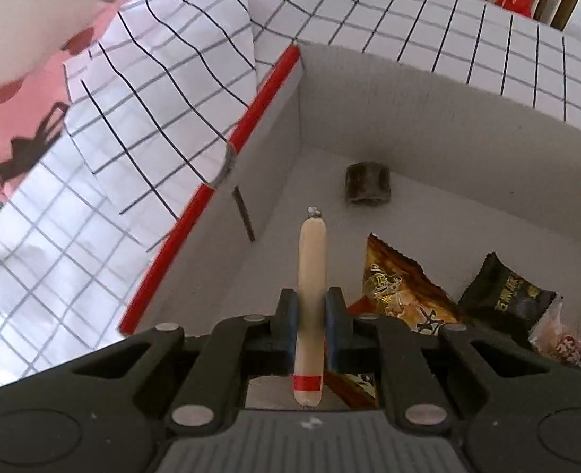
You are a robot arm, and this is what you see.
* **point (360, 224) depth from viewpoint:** 301 mm
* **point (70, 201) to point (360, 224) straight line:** 248 mm
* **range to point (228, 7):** 375 mm
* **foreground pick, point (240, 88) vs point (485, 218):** Point (485, 218)
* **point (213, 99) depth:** 362 mm
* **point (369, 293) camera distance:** 224 mm
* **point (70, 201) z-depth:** 312 mm
